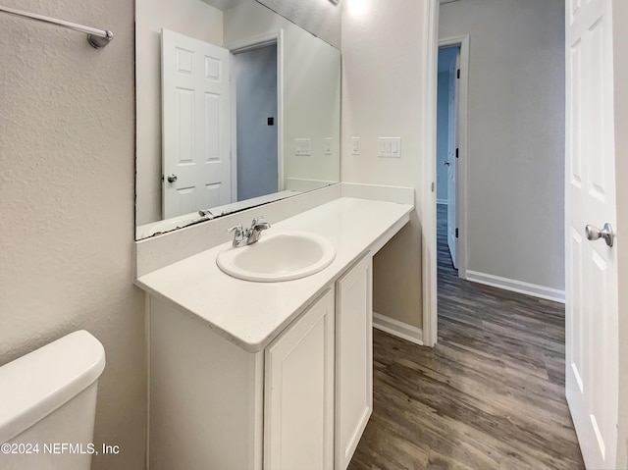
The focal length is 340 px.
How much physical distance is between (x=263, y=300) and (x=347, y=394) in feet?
1.87

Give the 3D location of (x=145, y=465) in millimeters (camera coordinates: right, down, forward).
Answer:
(-525, 719, 1058)

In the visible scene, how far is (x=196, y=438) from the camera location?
881mm

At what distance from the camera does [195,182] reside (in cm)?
125

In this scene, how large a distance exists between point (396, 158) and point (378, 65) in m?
0.56

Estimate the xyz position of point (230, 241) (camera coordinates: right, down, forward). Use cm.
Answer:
(-32, 3, 130)

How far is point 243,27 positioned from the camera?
1412 mm

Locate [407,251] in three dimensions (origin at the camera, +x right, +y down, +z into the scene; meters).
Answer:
(0.56, 0.10, 2.04)

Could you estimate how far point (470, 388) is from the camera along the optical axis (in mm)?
1642

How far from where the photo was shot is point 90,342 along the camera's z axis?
30.6 inches

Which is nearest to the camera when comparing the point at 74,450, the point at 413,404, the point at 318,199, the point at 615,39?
the point at 74,450

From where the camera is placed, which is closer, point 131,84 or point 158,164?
point 131,84

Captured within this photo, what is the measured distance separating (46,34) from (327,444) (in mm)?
1280

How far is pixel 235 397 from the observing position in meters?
0.76

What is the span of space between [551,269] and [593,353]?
1.75 metres

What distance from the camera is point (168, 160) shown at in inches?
44.6

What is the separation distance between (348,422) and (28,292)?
3.36 feet

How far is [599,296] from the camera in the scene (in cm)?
106

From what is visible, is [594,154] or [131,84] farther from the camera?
[594,154]

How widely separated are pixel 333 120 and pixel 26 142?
1694 millimetres

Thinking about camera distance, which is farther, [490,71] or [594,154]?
[490,71]

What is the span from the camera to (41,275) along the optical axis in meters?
0.78

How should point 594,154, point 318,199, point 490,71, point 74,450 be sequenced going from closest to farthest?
point 74,450 → point 594,154 → point 318,199 → point 490,71
